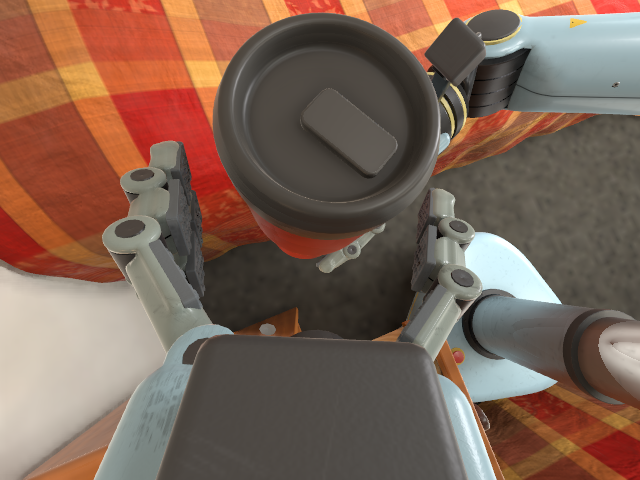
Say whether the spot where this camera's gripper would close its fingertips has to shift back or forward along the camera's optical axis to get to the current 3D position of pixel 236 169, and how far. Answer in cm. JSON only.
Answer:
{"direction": "back", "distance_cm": 5.7}

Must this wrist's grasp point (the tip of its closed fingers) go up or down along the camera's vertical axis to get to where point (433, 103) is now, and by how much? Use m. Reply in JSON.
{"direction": "up", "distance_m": 0.023}

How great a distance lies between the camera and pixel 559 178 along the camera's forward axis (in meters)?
1.146

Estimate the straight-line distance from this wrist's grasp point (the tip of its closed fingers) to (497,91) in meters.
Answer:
0.216

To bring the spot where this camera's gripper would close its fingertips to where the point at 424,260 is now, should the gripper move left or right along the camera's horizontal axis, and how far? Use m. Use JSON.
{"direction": "right", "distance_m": 0.044}

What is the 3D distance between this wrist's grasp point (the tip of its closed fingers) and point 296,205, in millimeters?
61

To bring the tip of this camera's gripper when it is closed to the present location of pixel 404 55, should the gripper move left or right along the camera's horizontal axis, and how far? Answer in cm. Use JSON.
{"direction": "right", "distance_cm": 3.4}

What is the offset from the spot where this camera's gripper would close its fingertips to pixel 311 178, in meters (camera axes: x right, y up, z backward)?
(0.002, -0.003, 0.049)

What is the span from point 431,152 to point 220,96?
71mm

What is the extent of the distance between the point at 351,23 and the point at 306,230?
0.246ft

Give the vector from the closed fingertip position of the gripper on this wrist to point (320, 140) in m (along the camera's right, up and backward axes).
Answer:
(0.005, 0.010, 0.048)

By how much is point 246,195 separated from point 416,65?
0.075m

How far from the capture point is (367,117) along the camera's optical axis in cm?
9.7

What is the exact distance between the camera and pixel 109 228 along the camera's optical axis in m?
0.081

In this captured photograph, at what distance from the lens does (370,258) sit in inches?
41.47

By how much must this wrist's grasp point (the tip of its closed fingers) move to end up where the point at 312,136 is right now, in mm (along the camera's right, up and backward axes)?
(2, 12, 46)

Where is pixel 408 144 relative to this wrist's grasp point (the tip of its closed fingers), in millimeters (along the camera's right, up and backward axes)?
(37, 10, 43)

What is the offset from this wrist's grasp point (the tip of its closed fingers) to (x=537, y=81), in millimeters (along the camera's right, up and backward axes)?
(181, 104, -80)

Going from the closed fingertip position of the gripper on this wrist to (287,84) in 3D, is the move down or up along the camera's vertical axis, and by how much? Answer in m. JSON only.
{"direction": "up", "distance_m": 0.032}

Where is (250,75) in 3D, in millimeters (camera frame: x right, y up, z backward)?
(-24, 57, -95)
